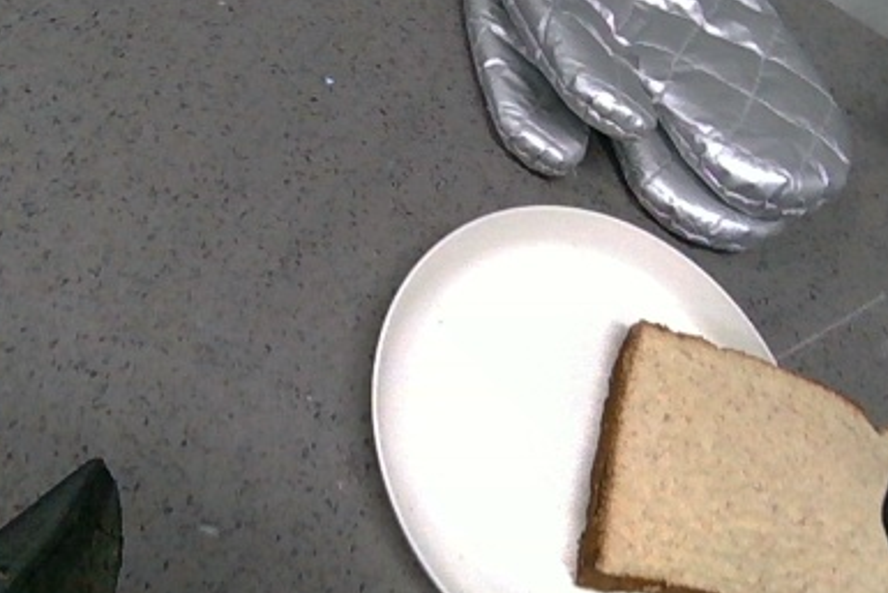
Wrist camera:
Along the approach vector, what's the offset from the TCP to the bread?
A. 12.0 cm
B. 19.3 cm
B

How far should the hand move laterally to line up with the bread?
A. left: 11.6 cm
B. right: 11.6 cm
B

